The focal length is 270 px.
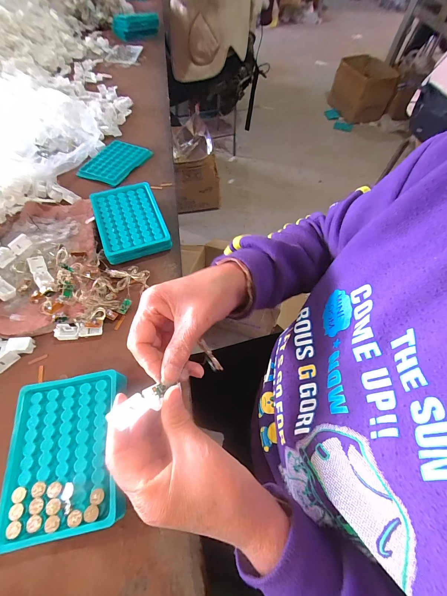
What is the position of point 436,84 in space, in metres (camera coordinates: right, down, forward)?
(0.845, -0.848, 1.070)

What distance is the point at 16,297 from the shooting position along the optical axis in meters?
0.360

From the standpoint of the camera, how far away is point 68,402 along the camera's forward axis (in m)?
0.274

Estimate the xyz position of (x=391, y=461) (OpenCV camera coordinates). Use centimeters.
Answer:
(10.6, 10.3, 17.0)

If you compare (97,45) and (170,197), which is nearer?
(170,197)

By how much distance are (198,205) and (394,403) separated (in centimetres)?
146.7

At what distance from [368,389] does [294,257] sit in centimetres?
15.3

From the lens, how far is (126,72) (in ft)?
2.539

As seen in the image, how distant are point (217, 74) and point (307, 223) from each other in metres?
1.547

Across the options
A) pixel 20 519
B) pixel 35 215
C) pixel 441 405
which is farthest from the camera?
pixel 35 215

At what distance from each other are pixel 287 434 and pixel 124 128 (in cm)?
70.5

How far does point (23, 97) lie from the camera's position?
0.568 m

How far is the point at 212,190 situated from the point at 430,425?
1.462 m

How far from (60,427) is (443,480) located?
0.302 meters

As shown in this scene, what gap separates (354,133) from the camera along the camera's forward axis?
2.338 meters

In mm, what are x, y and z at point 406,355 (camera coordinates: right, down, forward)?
(127, 40, 187)

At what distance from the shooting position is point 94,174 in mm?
516

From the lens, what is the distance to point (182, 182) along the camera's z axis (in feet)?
4.429

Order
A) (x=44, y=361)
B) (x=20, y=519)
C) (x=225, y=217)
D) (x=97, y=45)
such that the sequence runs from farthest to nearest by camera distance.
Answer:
(x=225, y=217) → (x=97, y=45) → (x=44, y=361) → (x=20, y=519)

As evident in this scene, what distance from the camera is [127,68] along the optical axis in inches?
31.26

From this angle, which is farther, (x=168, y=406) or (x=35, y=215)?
(x=35, y=215)

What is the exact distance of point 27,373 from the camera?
322mm
